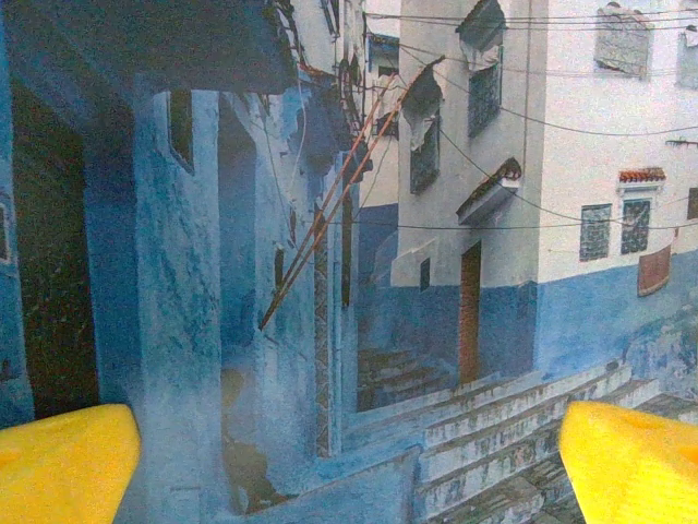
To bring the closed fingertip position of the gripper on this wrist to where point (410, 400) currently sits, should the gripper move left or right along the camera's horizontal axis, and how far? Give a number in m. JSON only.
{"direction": "right", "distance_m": 0.019}

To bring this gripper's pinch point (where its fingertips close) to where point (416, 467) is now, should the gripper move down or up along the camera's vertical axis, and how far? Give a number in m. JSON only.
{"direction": "down", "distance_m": 0.026}

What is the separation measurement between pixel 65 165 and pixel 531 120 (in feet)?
0.40

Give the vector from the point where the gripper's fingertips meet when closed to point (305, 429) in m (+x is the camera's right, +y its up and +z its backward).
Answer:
(-0.010, -0.007, -0.017)

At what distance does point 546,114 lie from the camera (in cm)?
13.0

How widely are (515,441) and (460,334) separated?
0.174 feet

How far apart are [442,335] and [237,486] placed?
0.224 feet

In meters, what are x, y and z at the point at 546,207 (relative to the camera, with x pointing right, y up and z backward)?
(0.066, 0.018, -0.138)

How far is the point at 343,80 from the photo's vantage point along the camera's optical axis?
0.10m

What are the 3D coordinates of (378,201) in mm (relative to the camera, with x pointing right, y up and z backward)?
(9, 16, -108)

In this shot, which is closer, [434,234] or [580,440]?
[580,440]

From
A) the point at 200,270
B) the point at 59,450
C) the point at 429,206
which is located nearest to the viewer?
the point at 59,450

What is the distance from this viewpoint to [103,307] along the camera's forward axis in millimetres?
84

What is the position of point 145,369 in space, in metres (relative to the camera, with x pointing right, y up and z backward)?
(-0.042, -0.022, -0.090)

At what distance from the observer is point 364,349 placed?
115mm

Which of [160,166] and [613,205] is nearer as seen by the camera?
[160,166]

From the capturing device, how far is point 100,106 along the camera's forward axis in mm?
78

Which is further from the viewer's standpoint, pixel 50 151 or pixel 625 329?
pixel 625 329

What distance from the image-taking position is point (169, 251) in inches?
3.45

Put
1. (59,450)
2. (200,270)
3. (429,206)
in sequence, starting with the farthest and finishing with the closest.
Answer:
1. (429,206)
2. (200,270)
3. (59,450)

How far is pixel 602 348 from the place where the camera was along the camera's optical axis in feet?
0.55

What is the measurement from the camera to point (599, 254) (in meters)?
0.15

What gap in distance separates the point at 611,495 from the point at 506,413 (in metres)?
0.07

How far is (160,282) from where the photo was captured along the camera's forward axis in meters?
0.09

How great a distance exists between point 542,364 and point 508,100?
3.55 inches

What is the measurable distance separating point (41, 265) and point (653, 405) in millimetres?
234

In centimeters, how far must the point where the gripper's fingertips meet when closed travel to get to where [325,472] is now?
2.9
